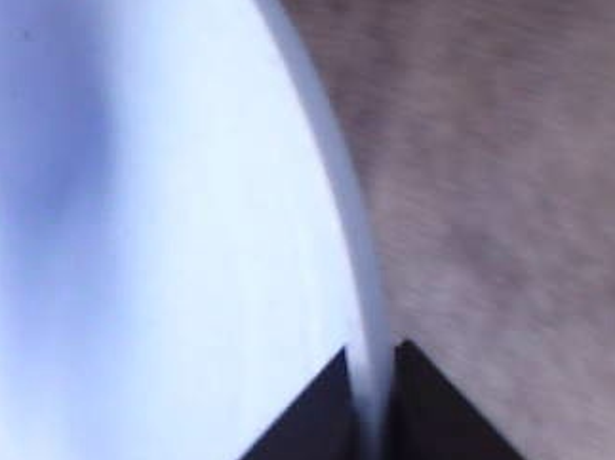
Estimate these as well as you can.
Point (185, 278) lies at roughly 156 millimetres from the camera.
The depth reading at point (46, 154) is 181 millimetres.
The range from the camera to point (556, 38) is 214 millimetres.
